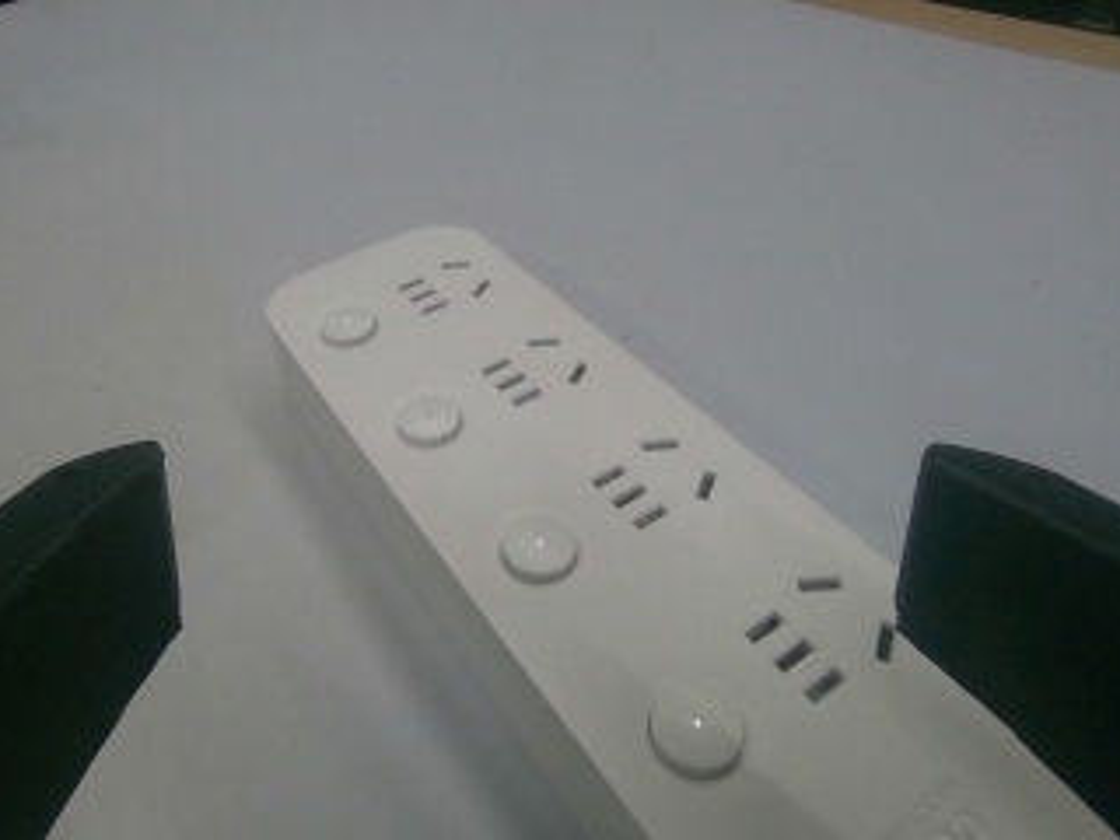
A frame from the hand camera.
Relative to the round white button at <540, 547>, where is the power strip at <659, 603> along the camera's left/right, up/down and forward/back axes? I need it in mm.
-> right 20 millimeters, down 8 millimeters, back 9 millimeters
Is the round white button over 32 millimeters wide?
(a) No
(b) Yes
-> a
